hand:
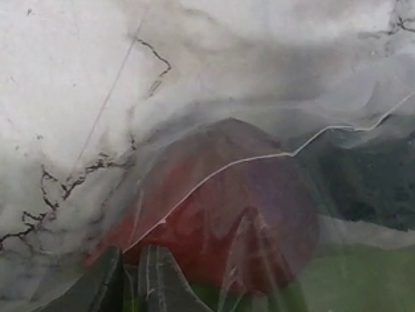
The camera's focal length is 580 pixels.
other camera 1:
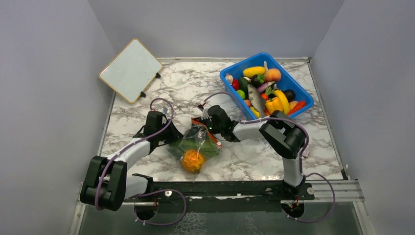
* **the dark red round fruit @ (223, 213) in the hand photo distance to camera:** 173 mm
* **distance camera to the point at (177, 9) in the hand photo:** 165 mm
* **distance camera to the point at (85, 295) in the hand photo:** 103 mm
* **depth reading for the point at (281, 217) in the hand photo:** 177 mm
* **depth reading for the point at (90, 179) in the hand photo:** 160 mm
